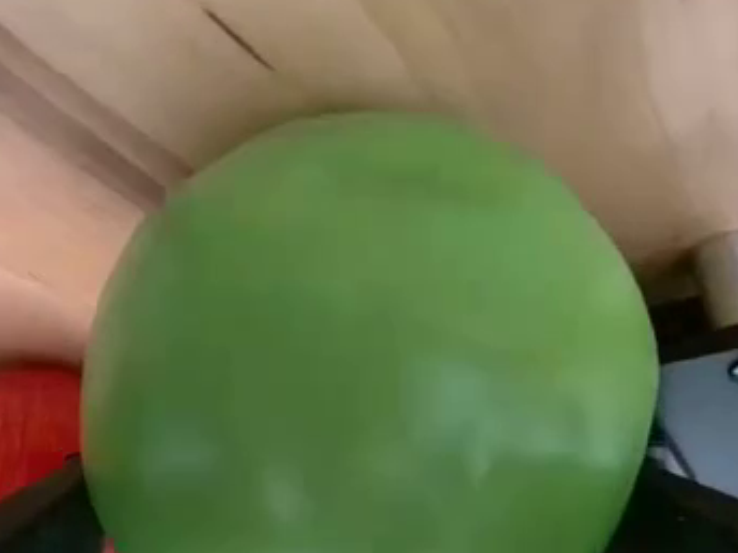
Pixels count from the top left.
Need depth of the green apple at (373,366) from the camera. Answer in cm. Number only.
7.2
